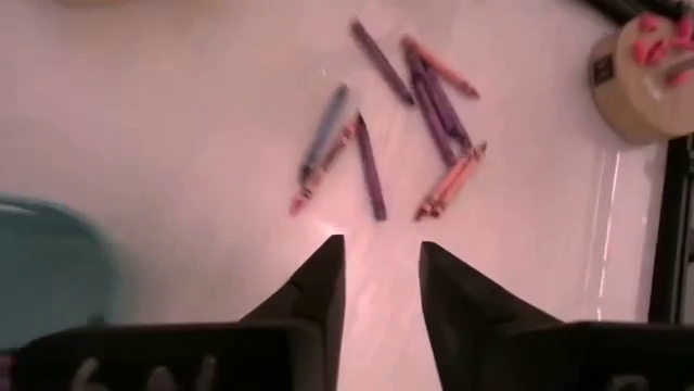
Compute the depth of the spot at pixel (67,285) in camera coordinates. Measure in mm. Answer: 216
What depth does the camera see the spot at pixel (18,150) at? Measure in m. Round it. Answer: 0.23
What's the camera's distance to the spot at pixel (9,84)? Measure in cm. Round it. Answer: 23
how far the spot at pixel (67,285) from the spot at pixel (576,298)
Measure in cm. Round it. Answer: 42
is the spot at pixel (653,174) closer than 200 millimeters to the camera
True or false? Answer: false
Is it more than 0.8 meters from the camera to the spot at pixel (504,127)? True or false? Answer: false
